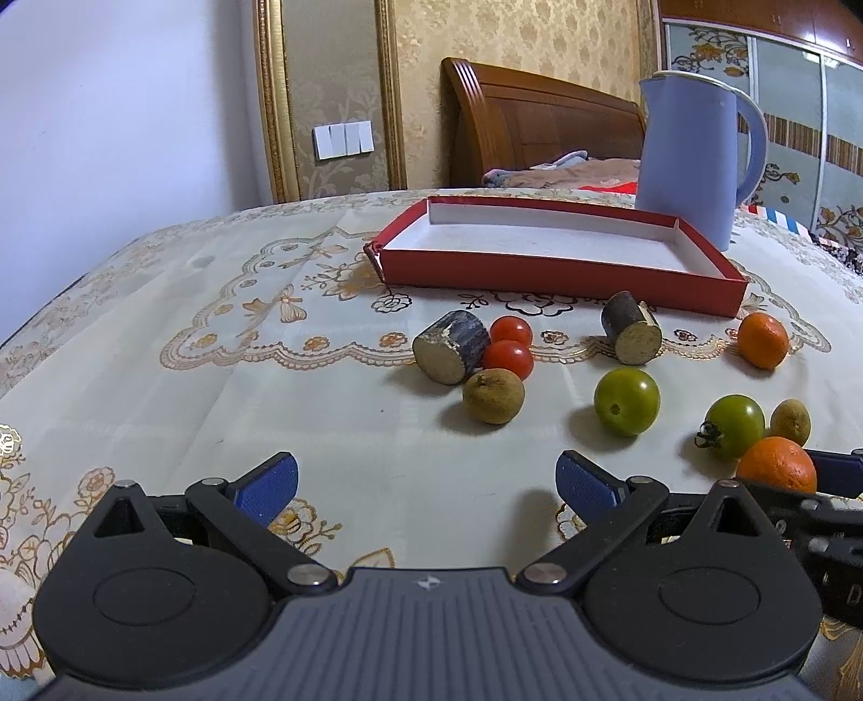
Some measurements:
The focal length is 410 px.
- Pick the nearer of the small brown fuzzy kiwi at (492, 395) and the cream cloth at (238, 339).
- the small brown fuzzy kiwi
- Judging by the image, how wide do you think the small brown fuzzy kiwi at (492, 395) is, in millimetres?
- 30 mm
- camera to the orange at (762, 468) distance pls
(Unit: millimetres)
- 123 mm
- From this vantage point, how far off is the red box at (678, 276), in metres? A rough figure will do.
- 0.27 m
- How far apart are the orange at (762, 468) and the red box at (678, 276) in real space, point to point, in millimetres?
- 193 mm
